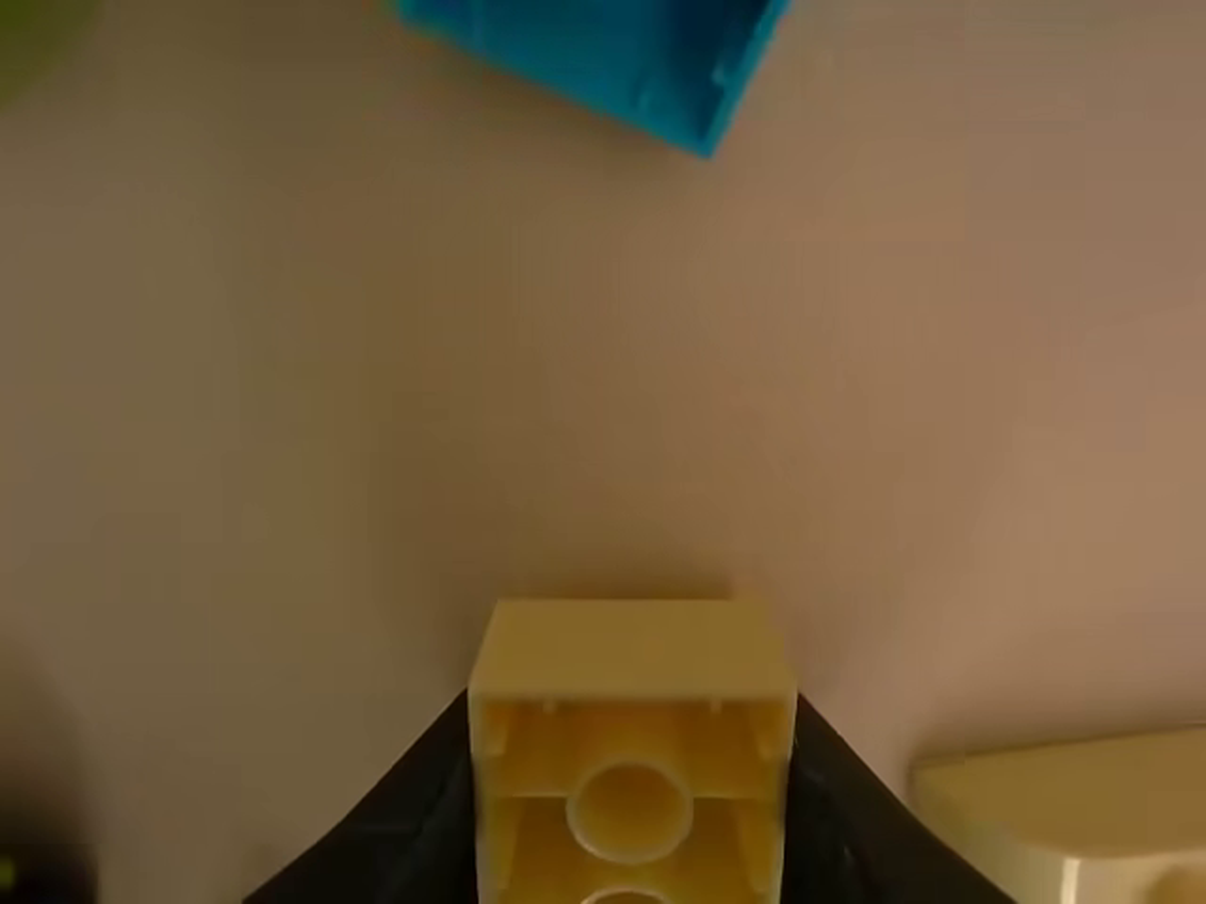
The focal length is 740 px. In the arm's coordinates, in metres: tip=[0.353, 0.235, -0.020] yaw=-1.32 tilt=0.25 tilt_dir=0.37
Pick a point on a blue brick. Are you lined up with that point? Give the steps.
Blue brick: pixel (613, 57)
Spot straight below the gripper: (623, 725)
Error right in the image ≈ 0.001 m
Error up in the image ≈ 0.075 m
Image right, in the arm's axes = (cos(yaw), sin(yaw)) = (cos(-1.32), sin(-1.32)) = (0.248, -0.969)
Image up, in the arm's axes = (-sin(yaw), cos(yaw)) = (0.969, 0.248)
Move = error right · image right + error up · image up = 0.001 · (0.248, -0.969) + 0.075 · (0.969, 0.248) = (0.073, 0.018) m
New position = tip + move = (0.353, 0.235) + (0.073, 0.018) = (0.426, 0.253) m
Length of the move = √(0.073² + 0.018²) = 0.075 m
Lined up (within 0.02 m)? 0.075 ≥ 0.02, so no
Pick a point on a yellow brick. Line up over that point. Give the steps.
Yellow brick: pixel (632, 650)
Spot straight below the gripper: (623, 725)
Error right in the image ≈ 0.002 m
Error up in the image ≈ 0.017 m
Image right, in the arm's axes = (cos(yaw), sin(yaw)) = (cos(-1.32), sin(-1.32)) = (0.248, -0.969)
Image up, in the arm's axes = (-sin(yaw), cos(yaw)) = (0.969, 0.248)
Move = error right · image right + error up · image up = 0.002 · (0.248, -0.969) + 0.017 · (0.969, 0.248) = (0.017, 0.002) m
New position = tip + move = (0.353, 0.235) + (0.017, 0.002) = (0.370, 0.237) m
Length of the move = √(0.017² + 0.002²) = 0.017 m
Lined up already (within 0.02 m)? 0.017 < 0.02, so yes
